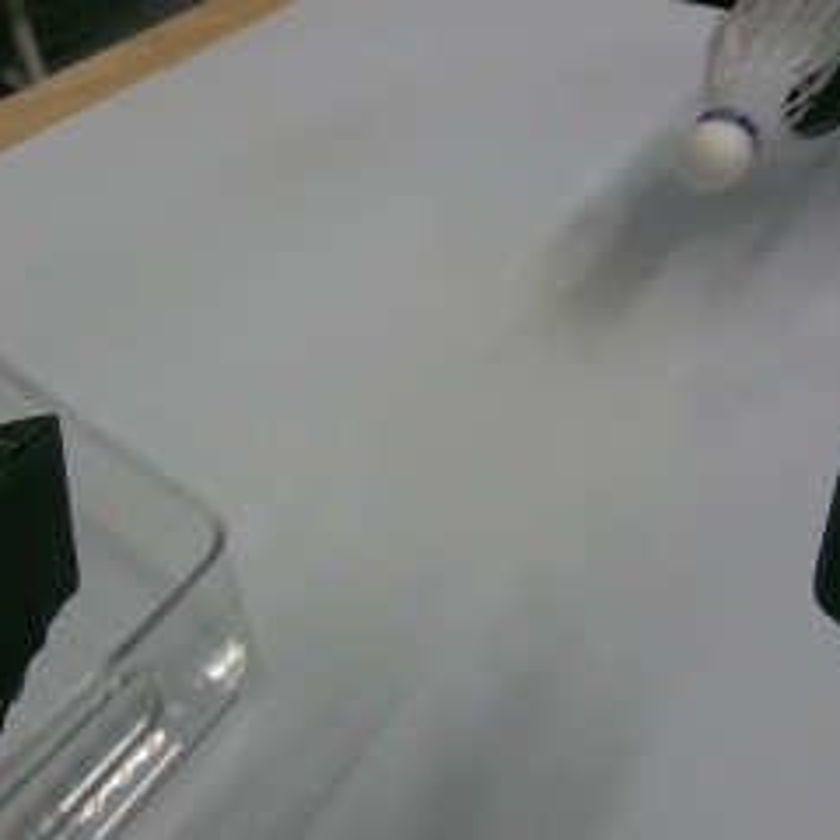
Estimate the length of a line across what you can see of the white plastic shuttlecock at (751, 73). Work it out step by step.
True size: about 4.4 cm
Opposite edges: (711, 42), (799, 110)
Size in the image = sqrt((799 - 711)^2 + (110 - 42)^2) = 111 px
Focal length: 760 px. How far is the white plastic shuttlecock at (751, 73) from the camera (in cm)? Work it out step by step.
Depth = focal length * true size / size in the image = 760 * 4.4 / 111 = 30.1 cm
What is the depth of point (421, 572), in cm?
25.8
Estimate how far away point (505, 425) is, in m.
0.30
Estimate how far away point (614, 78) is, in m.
0.48
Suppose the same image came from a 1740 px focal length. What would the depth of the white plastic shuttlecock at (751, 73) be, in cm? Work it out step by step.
Depth = focal length * true size / size in the image = 1740 * 4.4 / 111 = 69.0 cm
